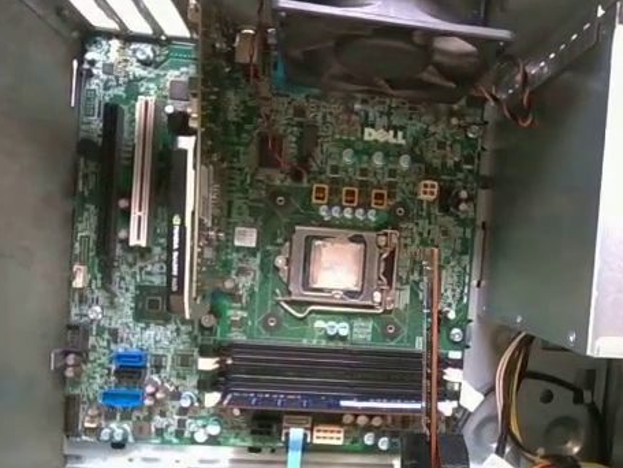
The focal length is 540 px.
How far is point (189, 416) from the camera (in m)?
0.34
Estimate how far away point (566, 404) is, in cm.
37.9
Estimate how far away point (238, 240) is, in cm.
33.5
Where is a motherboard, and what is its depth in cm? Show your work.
Location: (260, 216)
Edge pixels: (75, 226), (470, 265)
Size in the image = sqrt((470 - 75)**2 + (265 - 226)**2) = 397 px
True size ~ 24.5 cm
Distance from the camera = focal length * true size / size in the image = 540 * 24.5 / 397 = 33.3 cm
